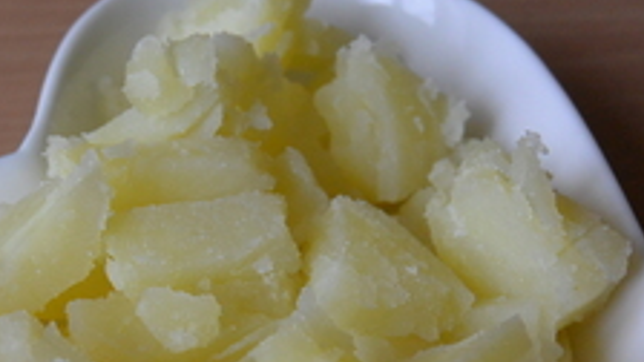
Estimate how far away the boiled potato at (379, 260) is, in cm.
25.0
